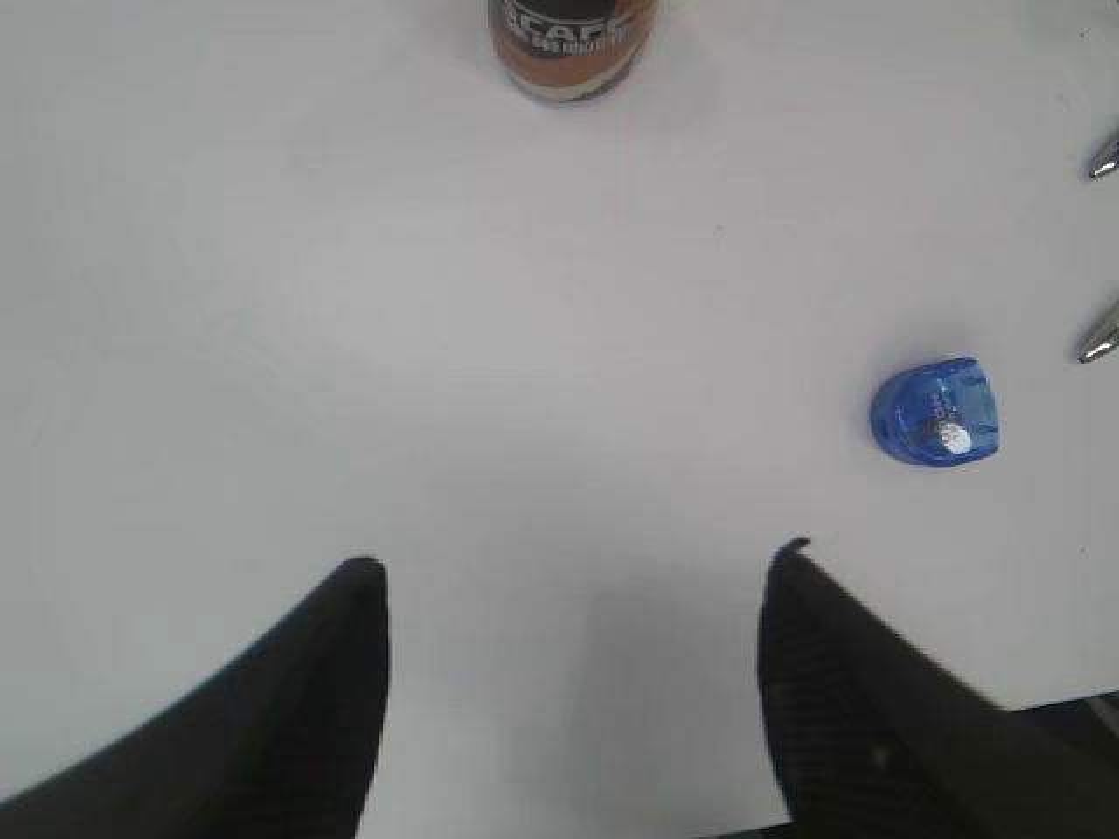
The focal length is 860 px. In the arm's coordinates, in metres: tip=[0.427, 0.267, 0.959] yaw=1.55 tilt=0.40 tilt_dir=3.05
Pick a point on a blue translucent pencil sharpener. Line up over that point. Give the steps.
Blue translucent pencil sharpener: at (934, 418)
Spot straight below the gripper: (552, 493)
Offset right in the picture: about 0.131 m
Offset up in the picture: about 0.030 m
Picture right, in the arm's axes = (cos(yaw), sin(yaw)) = (cos(1.55), sin(1.55)) = (0.021, 1.000)
Picture up, in the arm's axes = (-sin(yaw), cos(yaw)) = (-1.000, 0.021)
Move = offset right * picture right + offset up * picture up = 0.131 * (0.021, 1.000) + 0.030 * (-1.000, 0.021) = (-0.027, 0.132) m
Target = tip + move = (0.427, 0.267) + (-0.027, 0.132) = (0.400, 0.399) m
Distance to move = sqrt((-0.027)^2 + 0.132^2) = 0.135 m
Lined up already (within 0.02 m)? 0.135 >= 0.02, so no
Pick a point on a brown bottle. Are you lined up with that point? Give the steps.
Brown bottle: at (565, 51)
Spot straight below the gripper: (552, 493)
Offset right in the picture: about 0.001 m
Offset up in the picture: about 0.142 m
Picture right, in the arm's axes = (cos(yaw), sin(yaw)) = (cos(1.55), sin(1.55)) = (0.021, 1.000)
Picture up, in the arm's axes = (-sin(yaw), cos(yaw)) = (-1.000, 0.021)
Move = offset right * picture right + offset up * picture up = 0.001 * (0.021, 1.000) + 0.142 * (-1.000, 0.021) = (-0.142, 0.004) m
Target = tip + move = (0.427, 0.267) + (-0.142, 0.004) = (0.285, 0.271) m
Distance to move = sqrt((-0.142)^2 + 0.004^2) = 0.142 m
Lined up (within 0.02 m)? 0.142 >= 0.02, so no
